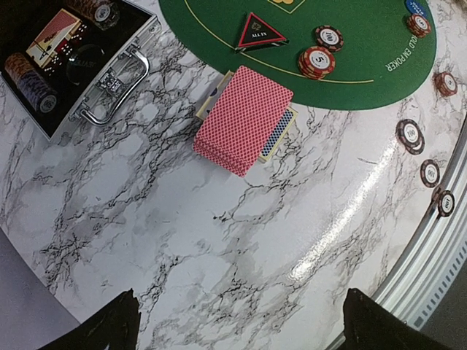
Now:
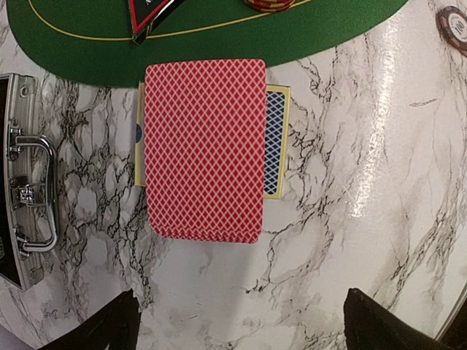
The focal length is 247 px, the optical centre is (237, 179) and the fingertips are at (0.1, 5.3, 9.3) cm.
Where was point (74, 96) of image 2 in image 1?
[181, 54]
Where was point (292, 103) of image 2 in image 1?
[294, 124]
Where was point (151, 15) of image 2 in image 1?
[250, 43]
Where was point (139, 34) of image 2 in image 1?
[238, 48]
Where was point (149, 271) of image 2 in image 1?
[159, 174]
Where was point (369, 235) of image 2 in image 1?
[304, 219]
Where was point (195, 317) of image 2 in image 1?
[167, 222]
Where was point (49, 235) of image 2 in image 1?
[100, 118]
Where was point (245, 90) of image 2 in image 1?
[278, 100]
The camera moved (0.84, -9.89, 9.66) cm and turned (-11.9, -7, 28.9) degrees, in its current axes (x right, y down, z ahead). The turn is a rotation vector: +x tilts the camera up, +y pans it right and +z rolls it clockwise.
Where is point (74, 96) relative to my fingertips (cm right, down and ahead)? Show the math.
Same point in image 1: (181, 54)
Lens distortion: large, but it mostly cancels out here
With the camera's turn undone = (181, 54) rotated by (11.9, 7, -28.9) degrees = (135, 31)
Disparity in y = 31 - 96 = -65 px
Pixels from centre = 31 - 179 = -148 px
Depth = (focal length * move down - pixels from centre * move ahead) / disparity = (247 * (-9.89) - (-148) * 9.66) / (-65) = (-2442.83 - (-1429.68)) / (-65) = -1013.15 / (-65) = 15.6 cm
Right of the camera ≈ -12.8 cm
Down from the camera ≈ -6.5 cm
From the fingertips = (right, down, depth) - fingertips = (-12.8, -6.5, 15.6) - (0.1, 5.3, 9.3) = (-12.9, -11.8, 6.3) cm
Between the fingers? no
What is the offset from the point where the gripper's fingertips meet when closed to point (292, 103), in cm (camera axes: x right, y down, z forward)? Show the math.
Same point in image 1: (294, 124)
Lens distortion: small
With the camera's turn undone = (294, 124) rotated by (11.9, 7, -28.9) degrees = (280, 34)
Disparity in y = 34 - 103 = -69 px
Pixels from centre = 34 - 179 = -145 px
Depth = (focal length * move down - pixels from centre * move ahead) / disparity = (247 * (-9.89) - (-145) * 9.66) / (-69) = (-2442.83 - (-1400.7)) / (-69) = -1042.13 / (-69) = 15.1 cm
Right of the camera ≈ 3.5 cm
Down from the camera ≈ -4.9 cm
From the fingertips = (right, down, depth) - fingertips = (3.5, -4.9, 15.1) - (0.1, 5.3, 9.3) = (3.4, -10.2, 5.8) cm
Between the fingers? no
